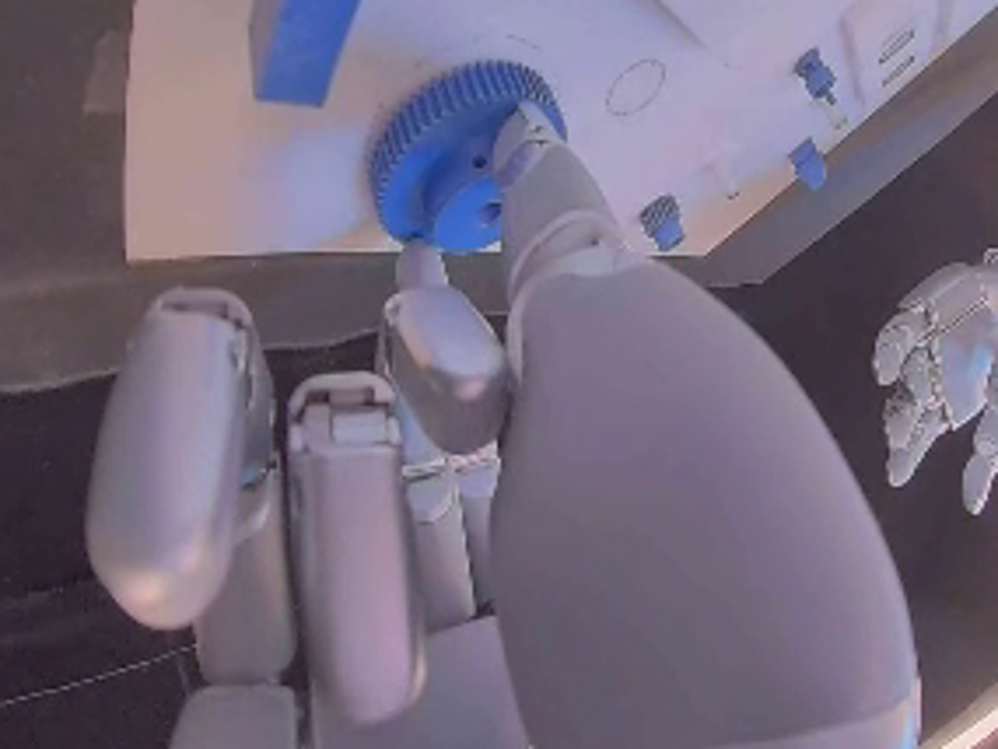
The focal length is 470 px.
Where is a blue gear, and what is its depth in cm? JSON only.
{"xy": [460, 145], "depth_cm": 12.1}
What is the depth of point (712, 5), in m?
0.12
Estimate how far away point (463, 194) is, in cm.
12.3
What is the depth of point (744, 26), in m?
0.13
